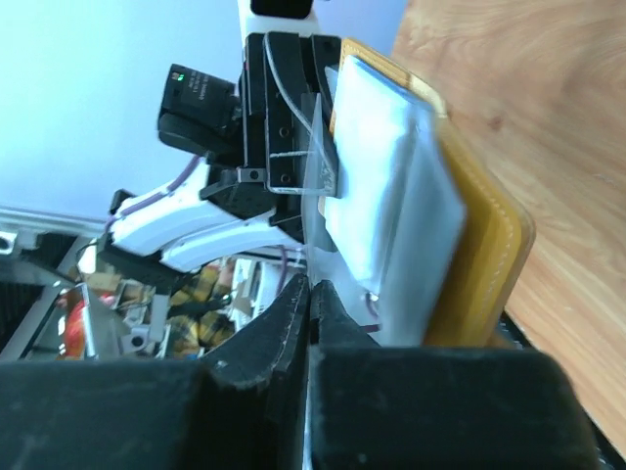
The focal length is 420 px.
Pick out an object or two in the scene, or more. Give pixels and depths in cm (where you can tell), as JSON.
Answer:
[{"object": "thin clear sleeve", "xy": [307, 187]}, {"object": "mustard cover", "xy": [480, 246], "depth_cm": 11.3}]

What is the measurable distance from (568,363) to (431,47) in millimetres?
406

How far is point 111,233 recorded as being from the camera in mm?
523

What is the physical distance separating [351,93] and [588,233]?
0.180 m

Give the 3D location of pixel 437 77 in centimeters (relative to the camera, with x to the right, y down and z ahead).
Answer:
(14.7, -18.4, 48.4)

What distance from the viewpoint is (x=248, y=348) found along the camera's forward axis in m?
0.082

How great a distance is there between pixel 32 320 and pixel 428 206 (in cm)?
561.7

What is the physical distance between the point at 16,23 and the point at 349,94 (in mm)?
682

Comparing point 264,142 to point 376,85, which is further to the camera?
point 264,142

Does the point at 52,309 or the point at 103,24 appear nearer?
the point at 103,24

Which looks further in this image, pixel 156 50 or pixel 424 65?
pixel 156 50

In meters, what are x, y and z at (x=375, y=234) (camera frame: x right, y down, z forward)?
(0.027, 0.000, 0.182)

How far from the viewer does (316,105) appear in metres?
0.244

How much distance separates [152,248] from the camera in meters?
0.526

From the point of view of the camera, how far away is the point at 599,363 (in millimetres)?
236

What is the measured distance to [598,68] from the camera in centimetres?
26.7

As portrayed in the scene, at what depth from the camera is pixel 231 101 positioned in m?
0.337

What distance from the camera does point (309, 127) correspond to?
23.4 cm
